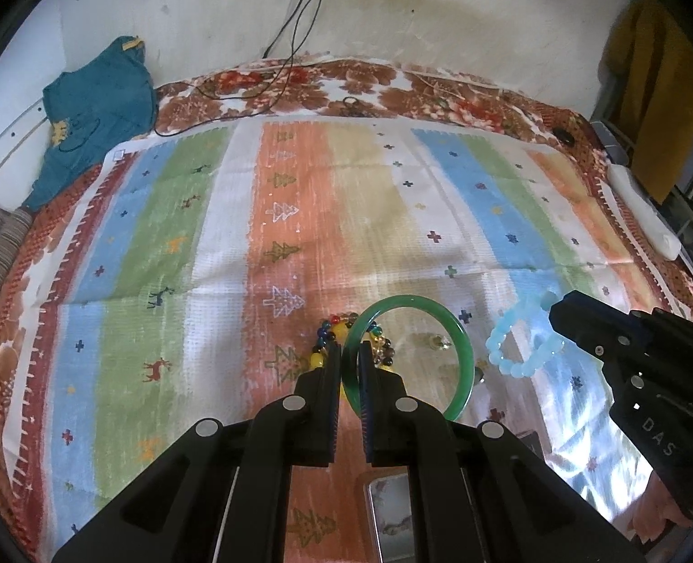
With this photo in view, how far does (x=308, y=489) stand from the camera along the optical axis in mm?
179

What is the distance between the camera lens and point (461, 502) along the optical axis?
38 mm

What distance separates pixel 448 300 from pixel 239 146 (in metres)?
0.426

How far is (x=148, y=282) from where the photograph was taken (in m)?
0.271

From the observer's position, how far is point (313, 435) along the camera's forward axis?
2.58 inches

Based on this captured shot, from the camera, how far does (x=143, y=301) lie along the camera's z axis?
256 millimetres

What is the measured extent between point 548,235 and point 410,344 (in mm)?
347

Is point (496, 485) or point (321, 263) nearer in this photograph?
point (496, 485)

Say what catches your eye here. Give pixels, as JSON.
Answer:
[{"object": "glossy green bangle", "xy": [462, 347]}]

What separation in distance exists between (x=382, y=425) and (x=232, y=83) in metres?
0.868

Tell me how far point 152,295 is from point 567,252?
0.620m

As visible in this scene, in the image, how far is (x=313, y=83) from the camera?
24.05 inches

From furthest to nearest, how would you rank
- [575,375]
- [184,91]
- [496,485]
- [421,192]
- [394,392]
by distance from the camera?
[184,91] > [421,192] > [575,375] > [394,392] > [496,485]

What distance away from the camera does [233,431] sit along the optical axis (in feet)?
0.207

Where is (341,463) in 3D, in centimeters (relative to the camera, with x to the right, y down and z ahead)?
(-0.4, 15.1, 19.7)

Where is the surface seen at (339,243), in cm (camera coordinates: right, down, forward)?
(-0.9, -4.5, 32.9)

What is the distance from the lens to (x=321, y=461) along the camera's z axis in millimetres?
60

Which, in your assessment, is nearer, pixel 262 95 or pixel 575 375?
pixel 575 375
